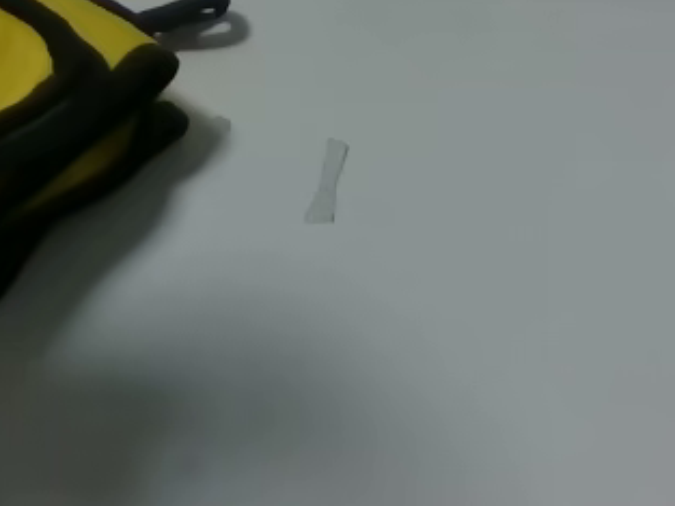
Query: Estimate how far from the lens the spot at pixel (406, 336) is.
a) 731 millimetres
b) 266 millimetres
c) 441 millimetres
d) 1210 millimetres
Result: c) 441 millimetres
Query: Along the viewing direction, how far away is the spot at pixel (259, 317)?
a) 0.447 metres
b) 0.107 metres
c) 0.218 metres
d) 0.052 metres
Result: a) 0.447 metres
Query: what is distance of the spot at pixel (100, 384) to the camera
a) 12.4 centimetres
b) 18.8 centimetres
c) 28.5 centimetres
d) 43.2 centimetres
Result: d) 43.2 centimetres
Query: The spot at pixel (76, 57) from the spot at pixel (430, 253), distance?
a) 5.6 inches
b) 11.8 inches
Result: a) 5.6 inches
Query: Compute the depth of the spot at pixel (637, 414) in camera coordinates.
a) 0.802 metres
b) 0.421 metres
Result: b) 0.421 metres
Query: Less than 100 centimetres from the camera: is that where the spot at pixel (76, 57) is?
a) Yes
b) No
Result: a) Yes
